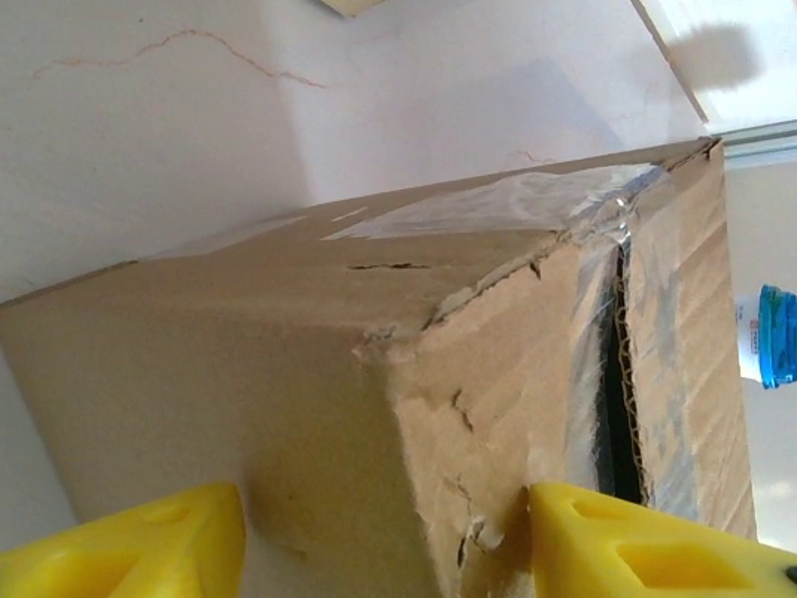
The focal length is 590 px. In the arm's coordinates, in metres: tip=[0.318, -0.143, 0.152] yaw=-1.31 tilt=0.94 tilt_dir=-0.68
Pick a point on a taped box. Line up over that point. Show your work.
Taped box: at (388, 361)
Where the gripper would land: (380, 511)
Gap right in the picture ≈ -0.020 m
Gap up in the picture ≈ 0.026 m
Picture right, in the arm's axes = (cos(yaw), sin(yaw)) = (cos(-1.31), sin(-1.31)) = (0.258, -0.966)
Picture up, in the arm's axes = (-sin(yaw), cos(yaw)) = (0.966, 0.258)
Move = gap right × picture right + gap up × picture up = -0.020 × (0.258, -0.966) + 0.026 × (0.966, 0.258) = (0.020, 0.026) m
Goal = tip + move = (0.318, -0.143) + (0.020, 0.026) = (0.338, -0.117) m
Distance to move = √(0.020² + 0.026²) = 0.033 m
Lined up before moving (within 0.02 m)? 0.033 ≥ 0.02, so no
